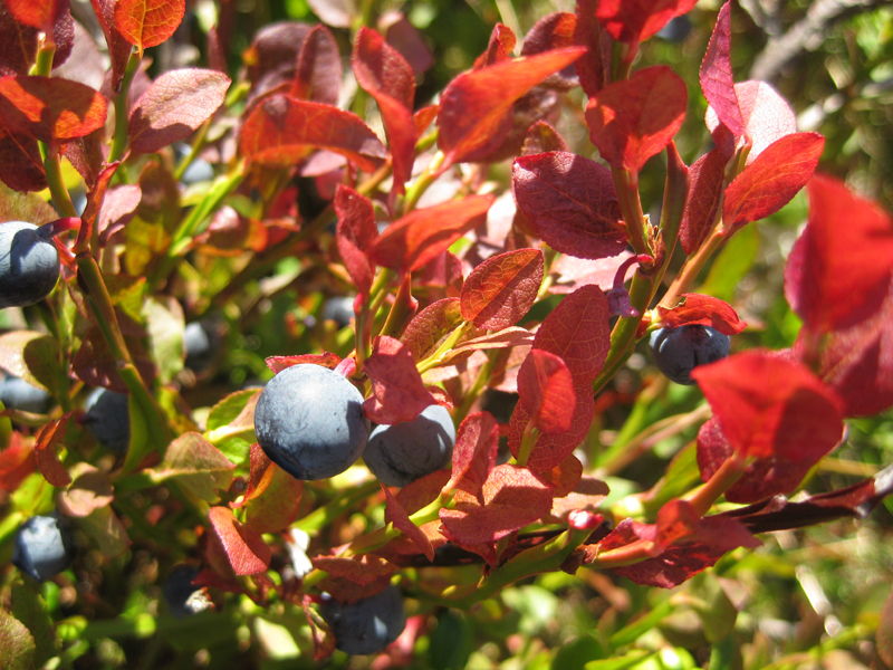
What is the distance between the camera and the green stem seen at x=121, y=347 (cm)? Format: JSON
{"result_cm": 6.4}
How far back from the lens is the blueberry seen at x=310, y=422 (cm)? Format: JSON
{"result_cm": 5.4}
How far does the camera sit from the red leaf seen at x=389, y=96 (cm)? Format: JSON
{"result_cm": 5.5}
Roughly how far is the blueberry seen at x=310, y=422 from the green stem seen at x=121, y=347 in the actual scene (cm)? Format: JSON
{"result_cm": 1.9}
